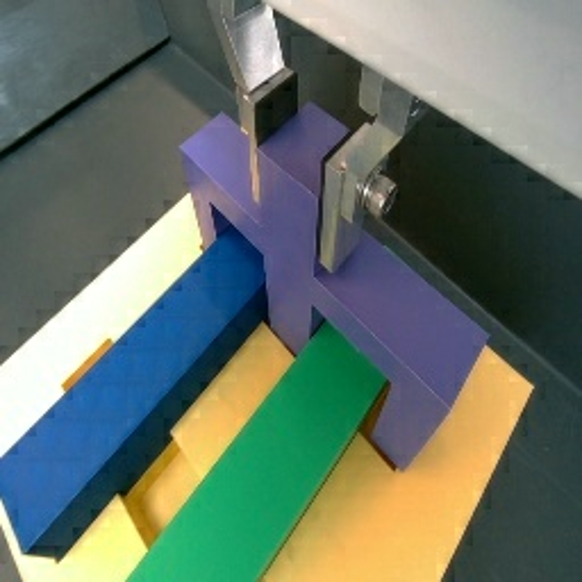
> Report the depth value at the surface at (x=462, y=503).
That's 172 millimeters.
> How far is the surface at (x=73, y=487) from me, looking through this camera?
It's roughly 155 millimeters from the lens.
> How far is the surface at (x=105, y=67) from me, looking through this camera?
Its depth is about 404 millimeters.
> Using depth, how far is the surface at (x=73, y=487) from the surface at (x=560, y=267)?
Roughly 288 millimeters.
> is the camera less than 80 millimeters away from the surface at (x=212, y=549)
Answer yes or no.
No.
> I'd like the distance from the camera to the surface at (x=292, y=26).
Looks like 299 millimeters.
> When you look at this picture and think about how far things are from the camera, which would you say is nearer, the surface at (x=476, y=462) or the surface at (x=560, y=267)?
I'd say the surface at (x=476, y=462).
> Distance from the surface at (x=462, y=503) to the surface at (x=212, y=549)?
roughly 120 millimeters
